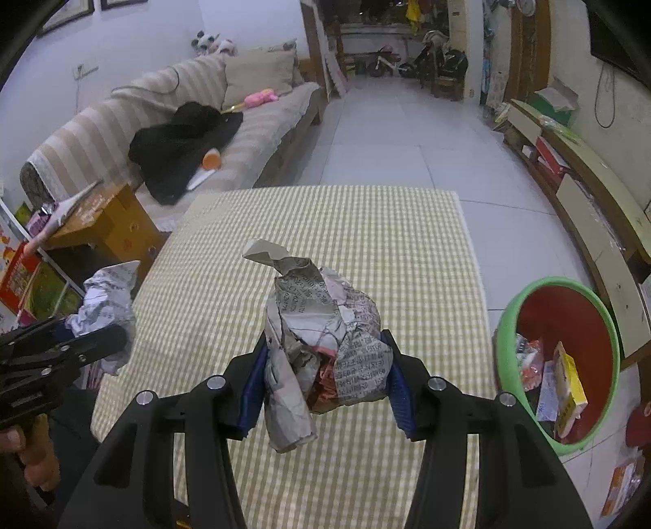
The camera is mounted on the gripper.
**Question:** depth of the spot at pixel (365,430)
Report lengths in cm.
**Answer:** 21.2 centimetres

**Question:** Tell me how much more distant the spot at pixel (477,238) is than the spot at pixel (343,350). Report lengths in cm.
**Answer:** 82.9 centimetres

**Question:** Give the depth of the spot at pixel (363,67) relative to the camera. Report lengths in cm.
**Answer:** 316.4 centimetres

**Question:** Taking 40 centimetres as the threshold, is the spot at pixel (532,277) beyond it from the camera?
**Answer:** Yes

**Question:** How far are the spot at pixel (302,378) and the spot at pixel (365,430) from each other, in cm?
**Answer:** 18.0 centimetres

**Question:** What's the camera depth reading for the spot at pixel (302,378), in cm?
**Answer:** 8.5 centimetres

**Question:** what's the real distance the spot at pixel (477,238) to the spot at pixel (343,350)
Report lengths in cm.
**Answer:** 105.7 centimetres

